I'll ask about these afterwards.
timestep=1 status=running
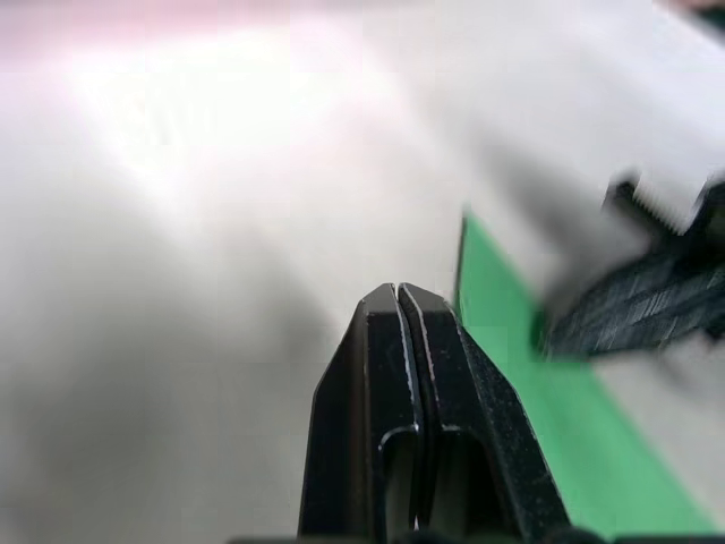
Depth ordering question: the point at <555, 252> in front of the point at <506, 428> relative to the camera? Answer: no
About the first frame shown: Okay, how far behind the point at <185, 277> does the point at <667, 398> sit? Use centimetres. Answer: Around 3.2 cm deeper.
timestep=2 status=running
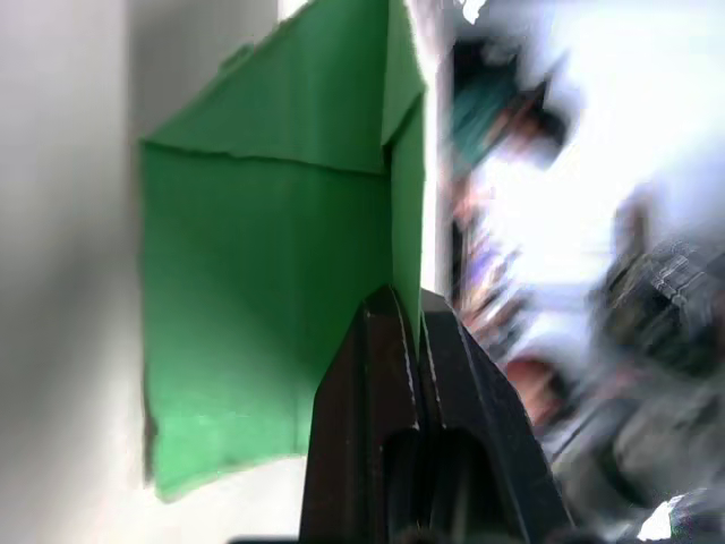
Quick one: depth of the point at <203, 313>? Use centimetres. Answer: Estimated at 9.9 cm.
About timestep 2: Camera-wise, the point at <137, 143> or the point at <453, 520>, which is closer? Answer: The point at <453, 520> is the nearer one.
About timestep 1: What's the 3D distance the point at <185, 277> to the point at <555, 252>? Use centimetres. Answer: Just about 15.2 cm.
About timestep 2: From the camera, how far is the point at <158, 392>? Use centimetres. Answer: Approximately 9.5 cm.
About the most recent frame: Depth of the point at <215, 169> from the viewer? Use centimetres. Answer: Around 10.0 cm.
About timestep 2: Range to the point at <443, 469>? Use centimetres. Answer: About 6.0 cm.
